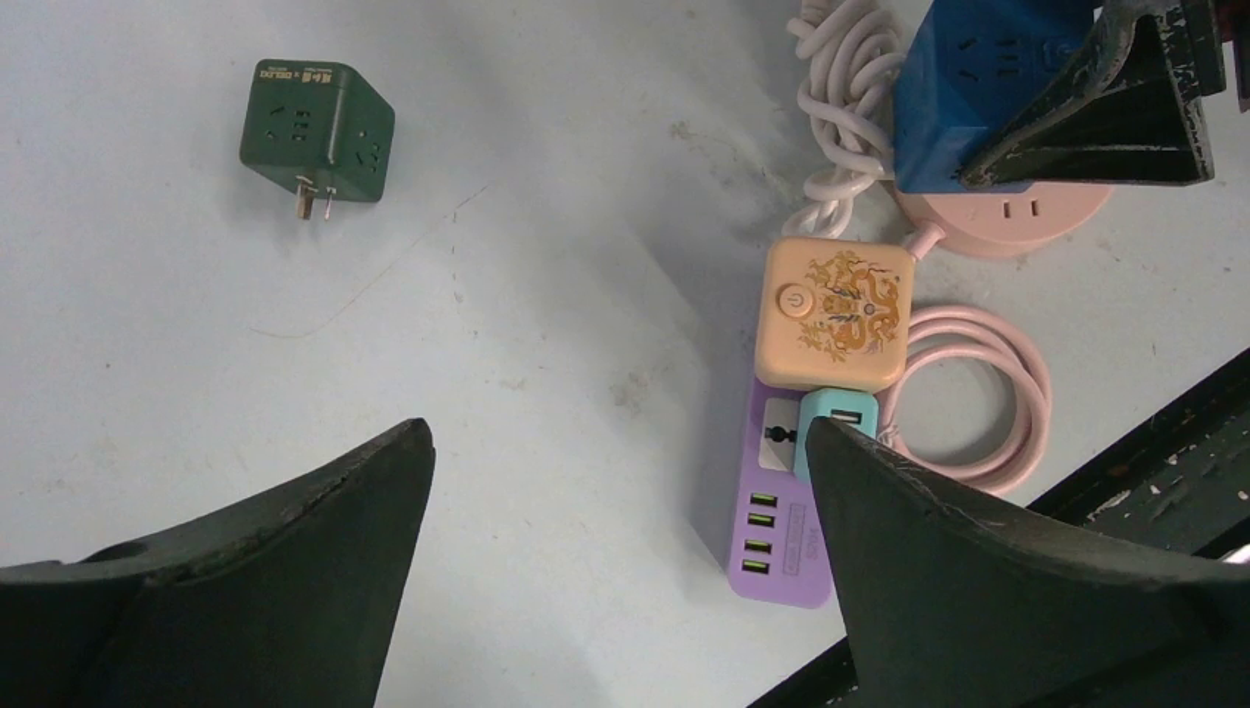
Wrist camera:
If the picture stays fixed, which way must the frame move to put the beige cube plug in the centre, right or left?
right
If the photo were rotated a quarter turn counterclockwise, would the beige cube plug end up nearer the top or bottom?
top
